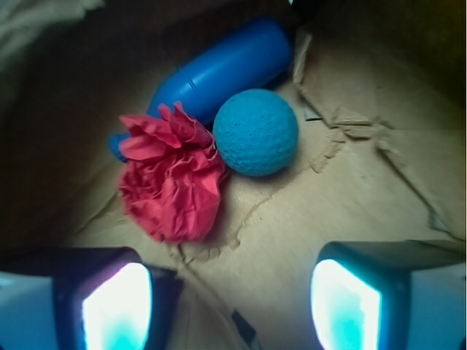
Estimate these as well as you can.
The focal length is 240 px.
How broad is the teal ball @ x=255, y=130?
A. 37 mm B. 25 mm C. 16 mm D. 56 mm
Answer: A.
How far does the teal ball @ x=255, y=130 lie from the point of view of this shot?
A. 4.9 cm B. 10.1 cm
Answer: B.
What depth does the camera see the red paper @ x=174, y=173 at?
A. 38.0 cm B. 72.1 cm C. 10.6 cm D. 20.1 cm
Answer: C.
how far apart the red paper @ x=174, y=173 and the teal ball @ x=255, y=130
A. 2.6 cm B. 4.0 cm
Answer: B.
